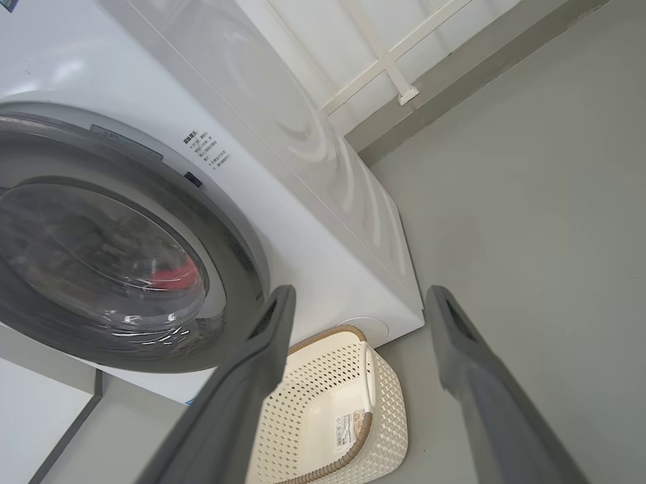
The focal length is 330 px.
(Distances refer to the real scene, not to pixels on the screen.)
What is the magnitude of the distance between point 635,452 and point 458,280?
380 millimetres

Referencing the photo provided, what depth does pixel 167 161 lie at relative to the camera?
43.7 centimetres

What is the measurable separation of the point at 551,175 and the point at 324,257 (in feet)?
1.718

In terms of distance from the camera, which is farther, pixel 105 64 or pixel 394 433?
pixel 394 433

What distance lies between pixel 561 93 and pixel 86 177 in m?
1.003

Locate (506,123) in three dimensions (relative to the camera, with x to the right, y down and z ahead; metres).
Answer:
(0.500, -0.325, 0.880)

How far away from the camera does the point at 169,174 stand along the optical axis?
0.386 metres

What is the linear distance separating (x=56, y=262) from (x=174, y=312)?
0.649 ft

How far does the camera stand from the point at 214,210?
40.8 centimetres

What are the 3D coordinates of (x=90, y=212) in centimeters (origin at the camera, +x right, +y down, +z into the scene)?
(-32.0, -3.9, 48.0)

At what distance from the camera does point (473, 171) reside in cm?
84.5

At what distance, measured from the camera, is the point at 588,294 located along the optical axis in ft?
1.488

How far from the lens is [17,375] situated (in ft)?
4.894

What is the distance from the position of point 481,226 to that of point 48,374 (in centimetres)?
194.6

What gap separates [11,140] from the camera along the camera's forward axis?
0.361 m

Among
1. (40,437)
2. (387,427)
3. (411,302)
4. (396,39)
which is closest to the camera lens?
(387,427)

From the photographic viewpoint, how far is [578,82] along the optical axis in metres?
0.779

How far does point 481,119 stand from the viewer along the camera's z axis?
976 mm

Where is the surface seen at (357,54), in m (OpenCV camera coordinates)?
(0.131, -0.691, 1.261)

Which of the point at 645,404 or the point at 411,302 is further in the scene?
the point at 411,302

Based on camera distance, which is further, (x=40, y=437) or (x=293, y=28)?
(x=40, y=437)

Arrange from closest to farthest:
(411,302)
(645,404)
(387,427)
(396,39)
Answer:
1. (645,404)
2. (387,427)
3. (411,302)
4. (396,39)

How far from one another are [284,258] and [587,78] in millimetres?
863
